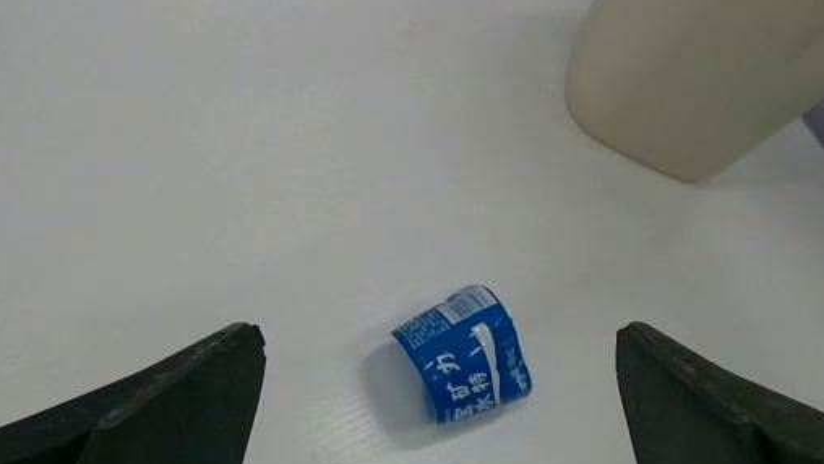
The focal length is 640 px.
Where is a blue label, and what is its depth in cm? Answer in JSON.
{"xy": [463, 343], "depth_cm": 38.1}
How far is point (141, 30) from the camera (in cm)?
46.3
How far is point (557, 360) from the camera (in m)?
0.470
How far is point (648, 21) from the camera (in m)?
0.499
